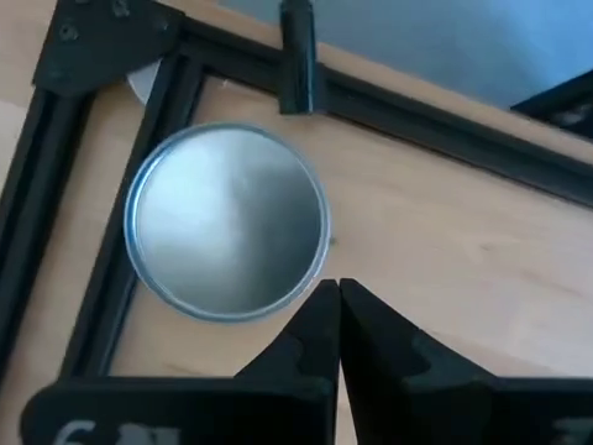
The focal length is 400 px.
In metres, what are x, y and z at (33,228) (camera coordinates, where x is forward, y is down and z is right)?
(0.207, 0.003, -0.138)

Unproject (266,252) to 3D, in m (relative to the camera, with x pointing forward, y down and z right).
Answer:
(0.132, 0.010, -0.010)

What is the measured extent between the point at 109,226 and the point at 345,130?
5.49 inches

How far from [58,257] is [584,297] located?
31.3 cm

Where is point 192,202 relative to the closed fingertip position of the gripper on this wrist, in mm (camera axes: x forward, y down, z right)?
(23, -27, -45)

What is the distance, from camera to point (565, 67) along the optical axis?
1077 millimetres

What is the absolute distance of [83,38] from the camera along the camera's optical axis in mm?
198

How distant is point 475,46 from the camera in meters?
1.06

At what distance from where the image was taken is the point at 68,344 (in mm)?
209

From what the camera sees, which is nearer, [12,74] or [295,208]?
[295,208]

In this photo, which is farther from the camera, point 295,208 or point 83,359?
point 83,359

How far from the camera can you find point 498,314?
24.0 cm

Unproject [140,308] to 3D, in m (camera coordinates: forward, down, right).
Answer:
(0.228, 0.049, -0.090)

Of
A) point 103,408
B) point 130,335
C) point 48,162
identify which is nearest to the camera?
point 103,408

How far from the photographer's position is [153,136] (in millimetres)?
207

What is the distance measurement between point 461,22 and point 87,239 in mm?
1134

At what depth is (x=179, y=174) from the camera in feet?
0.43

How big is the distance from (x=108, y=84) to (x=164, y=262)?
0.467 ft

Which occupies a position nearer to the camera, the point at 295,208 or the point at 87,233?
the point at 295,208

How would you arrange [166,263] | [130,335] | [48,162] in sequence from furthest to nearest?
[130,335], [48,162], [166,263]

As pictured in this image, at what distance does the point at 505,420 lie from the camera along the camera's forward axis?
0.04 metres

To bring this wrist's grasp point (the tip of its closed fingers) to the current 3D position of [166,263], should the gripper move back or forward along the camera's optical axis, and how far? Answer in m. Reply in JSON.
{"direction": "forward", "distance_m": 0.022}

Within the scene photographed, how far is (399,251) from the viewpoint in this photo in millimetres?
235

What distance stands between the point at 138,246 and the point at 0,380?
16.4 cm

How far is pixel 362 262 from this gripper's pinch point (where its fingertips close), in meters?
0.13

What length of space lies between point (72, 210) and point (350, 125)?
16.5 centimetres

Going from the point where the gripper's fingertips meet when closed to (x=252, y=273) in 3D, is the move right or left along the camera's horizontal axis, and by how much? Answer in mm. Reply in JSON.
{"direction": "left", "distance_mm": 24}
